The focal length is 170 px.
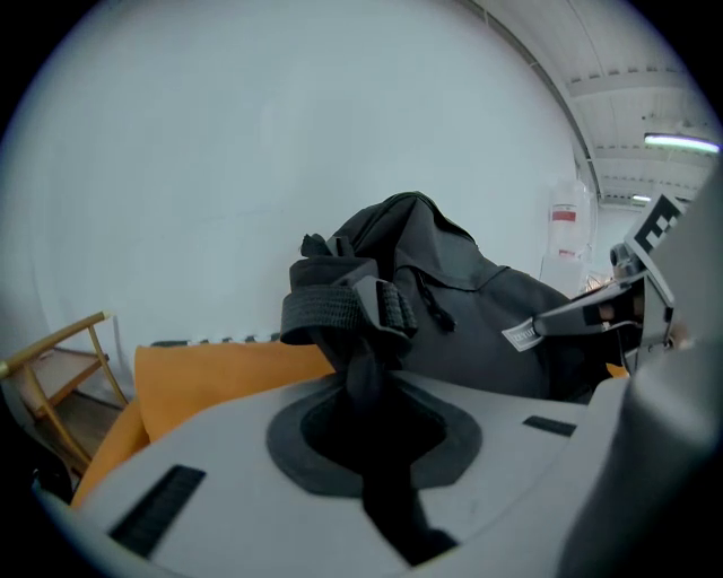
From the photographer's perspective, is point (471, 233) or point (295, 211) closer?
point (295, 211)

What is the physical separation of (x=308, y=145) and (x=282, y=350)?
1.527 feet

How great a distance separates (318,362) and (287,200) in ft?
1.177

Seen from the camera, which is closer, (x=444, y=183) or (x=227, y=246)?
(x=227, y=246)

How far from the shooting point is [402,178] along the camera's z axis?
411mm

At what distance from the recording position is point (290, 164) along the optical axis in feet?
1.066

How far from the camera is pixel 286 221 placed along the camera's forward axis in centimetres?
35.8

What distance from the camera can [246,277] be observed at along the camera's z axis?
1.182ft

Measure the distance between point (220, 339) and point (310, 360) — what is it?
0.913 feet

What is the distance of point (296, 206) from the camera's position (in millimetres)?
356

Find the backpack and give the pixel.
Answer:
(452, 299)

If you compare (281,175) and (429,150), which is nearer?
(281,175)

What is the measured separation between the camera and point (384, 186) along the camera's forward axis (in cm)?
40.4

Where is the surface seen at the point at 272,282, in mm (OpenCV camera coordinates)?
(-219, -9, 383)

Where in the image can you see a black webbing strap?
[340, 311]

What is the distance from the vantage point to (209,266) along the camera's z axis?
1.066 ft

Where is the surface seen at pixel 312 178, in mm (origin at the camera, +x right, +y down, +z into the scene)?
(-119, -250, 349)

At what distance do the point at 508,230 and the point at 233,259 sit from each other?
3.258 feet

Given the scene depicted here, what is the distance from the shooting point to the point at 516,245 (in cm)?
64.4
